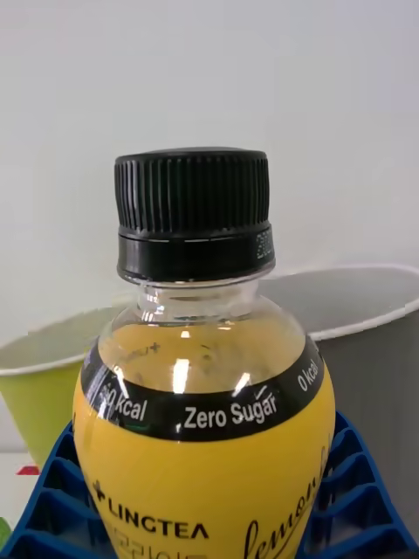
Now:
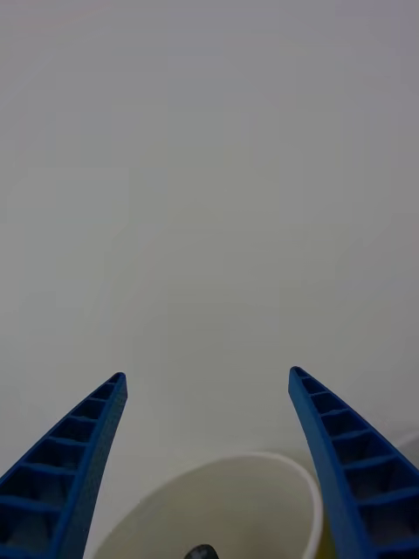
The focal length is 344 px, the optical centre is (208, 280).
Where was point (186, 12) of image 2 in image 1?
out of view
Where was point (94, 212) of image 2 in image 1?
[31, 71]
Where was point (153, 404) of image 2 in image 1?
[67, 252]
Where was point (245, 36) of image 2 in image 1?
out of view
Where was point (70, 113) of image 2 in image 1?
out of view
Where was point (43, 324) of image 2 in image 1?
out of view
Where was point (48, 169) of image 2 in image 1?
out of view
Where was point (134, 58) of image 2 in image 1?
out of view
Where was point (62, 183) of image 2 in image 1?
out of view
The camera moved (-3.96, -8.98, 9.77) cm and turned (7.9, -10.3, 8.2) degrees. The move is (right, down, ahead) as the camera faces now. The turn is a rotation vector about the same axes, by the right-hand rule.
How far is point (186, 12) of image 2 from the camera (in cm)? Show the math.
In image 1: out of view, so can't triangulate
Depth ≈ 34.6 cm
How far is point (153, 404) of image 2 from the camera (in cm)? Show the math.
In image 1: (67, 252)
Lens distortion: small
With the camera's turn undone = (67, 252) rotated by (-7.9, 10.3, -8.2) degrees = (136, 315)
Disparity in y = 315 - 404 = -89 px
Pixels from centre = 315 - 280 = 35 px
Depth = (focal length * move down - pixels from centre * move ahead) / disparity = (344 * (-8.98) - 35 * 9.77) / (-89) = (-3089.12 - 341.95) / (-89) = -3431.07 / (-89) = 38.6 cm
